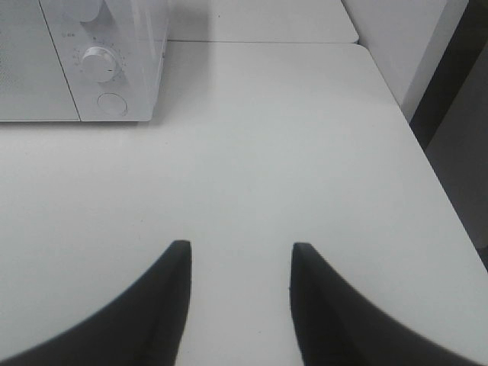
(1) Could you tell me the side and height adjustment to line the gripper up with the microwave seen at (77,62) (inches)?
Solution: 7.3 in to the left, 1.2 in up.
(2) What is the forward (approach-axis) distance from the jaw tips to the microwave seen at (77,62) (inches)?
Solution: 14.2 in.
